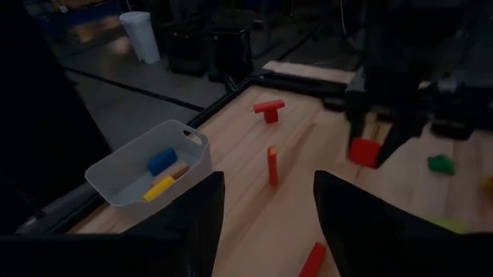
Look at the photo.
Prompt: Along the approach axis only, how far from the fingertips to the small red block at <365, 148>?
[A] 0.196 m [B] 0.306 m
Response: A

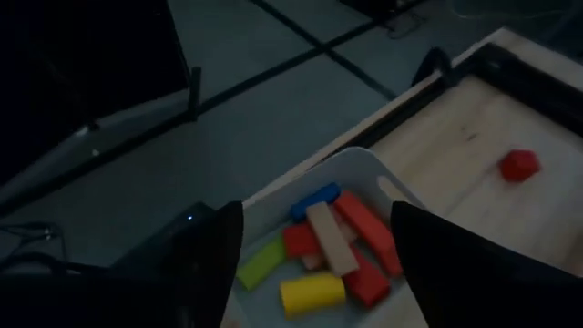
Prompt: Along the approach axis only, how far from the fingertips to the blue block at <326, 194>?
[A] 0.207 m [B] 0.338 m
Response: A

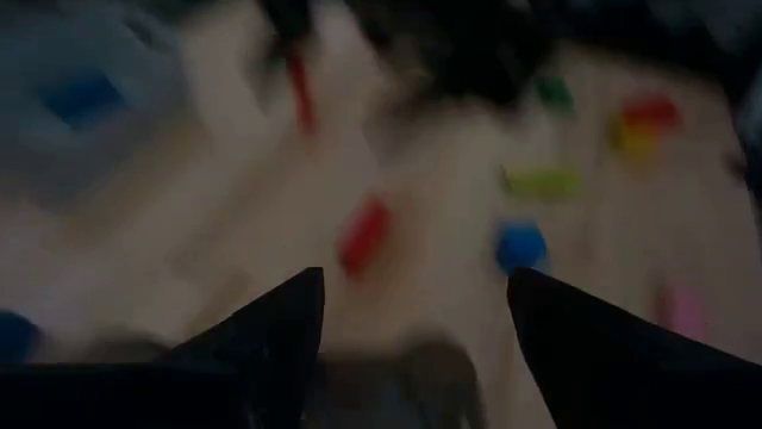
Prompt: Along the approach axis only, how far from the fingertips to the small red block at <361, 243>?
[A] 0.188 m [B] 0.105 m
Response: A

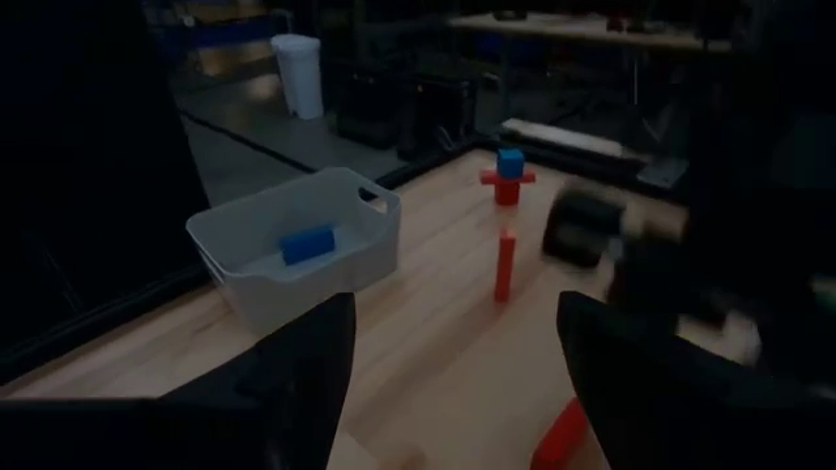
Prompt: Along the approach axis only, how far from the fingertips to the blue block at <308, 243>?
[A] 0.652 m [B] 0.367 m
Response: B

